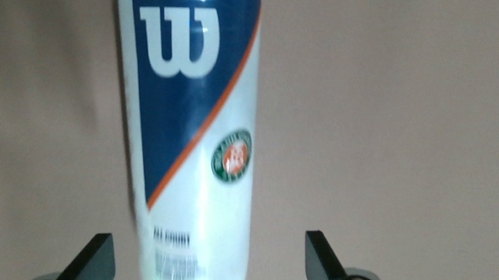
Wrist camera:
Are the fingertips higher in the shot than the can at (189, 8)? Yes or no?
No
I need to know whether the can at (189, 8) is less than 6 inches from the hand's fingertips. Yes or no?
Yes
